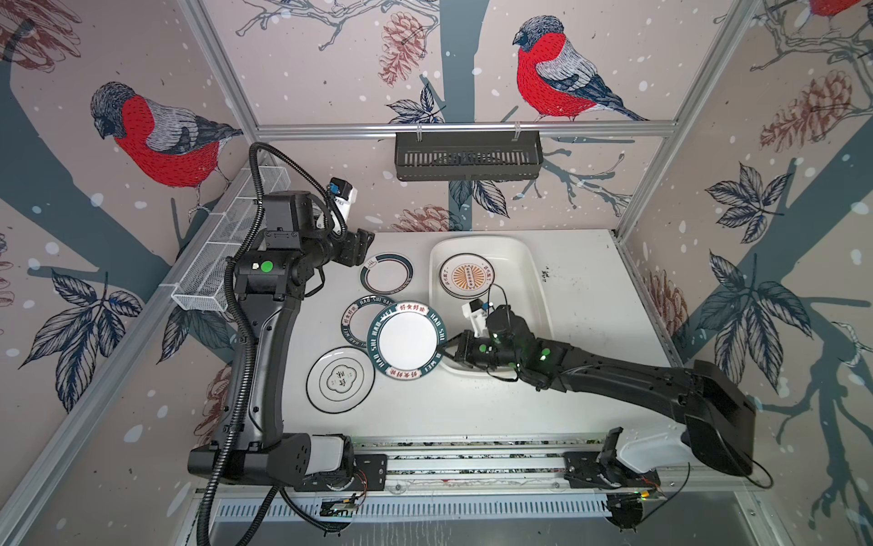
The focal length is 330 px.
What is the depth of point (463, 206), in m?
1.195
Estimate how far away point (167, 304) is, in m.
0.626
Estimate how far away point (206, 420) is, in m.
0.769
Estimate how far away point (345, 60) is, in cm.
83.7
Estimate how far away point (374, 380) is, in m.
0.875
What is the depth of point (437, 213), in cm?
122.1
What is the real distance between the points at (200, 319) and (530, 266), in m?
0.882
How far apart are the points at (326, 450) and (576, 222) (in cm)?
106.9
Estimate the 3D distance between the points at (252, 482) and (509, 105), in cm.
98.0
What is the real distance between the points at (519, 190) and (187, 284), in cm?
96.0
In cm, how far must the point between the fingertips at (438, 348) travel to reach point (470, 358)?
10.5
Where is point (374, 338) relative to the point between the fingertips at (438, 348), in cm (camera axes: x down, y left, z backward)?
-2.2, 14.6, -0.3
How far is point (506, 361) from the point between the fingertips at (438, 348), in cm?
17.5
